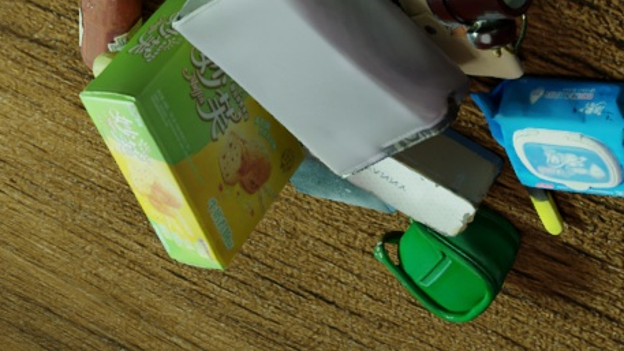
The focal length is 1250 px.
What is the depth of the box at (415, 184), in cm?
112.2
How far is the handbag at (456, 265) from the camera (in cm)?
120.1
